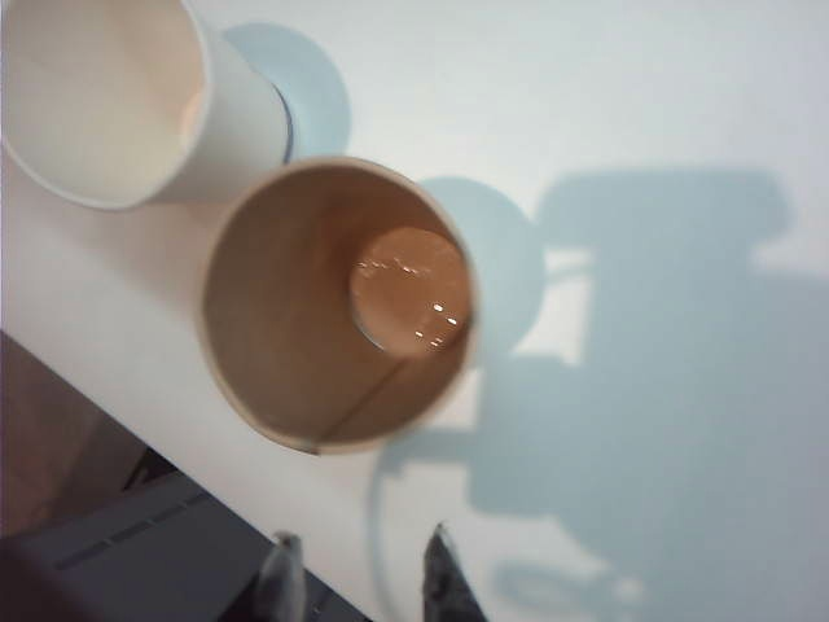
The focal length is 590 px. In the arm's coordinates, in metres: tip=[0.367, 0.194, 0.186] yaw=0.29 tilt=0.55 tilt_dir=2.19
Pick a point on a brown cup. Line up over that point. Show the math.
Brown cup: at (338, 305)
Where the gripper would land: (472, 391)
Offset right in the image ≈ -0.051 m
Offset up in the image ≈ 0.034 m
Image right, in the arm's axes = (cos(yaw), sin(yaw)) = (cos(0.29), sin(0.29)) = (0.958, 0.286)
Image up, in the arm's axes = (-sin(yaw), cos(yaw)) = (-0.286, 0.958)
Move = offset right · image right + offset up · image up = -0.051 · (0.958, 0.286) + 0.034 · (-0.286, 0.958) = (-0.059, 0.018) m
Goal = tip + move = (0.367, 0.194) + (-0.059, 0.018) = (0.308, 0.212) m
Distance to move = √((-0.059)² + 0.018²) = 0.062 m
Lined up before the move (within 0.02 m)? 0.062 ≥ 0.02, so no
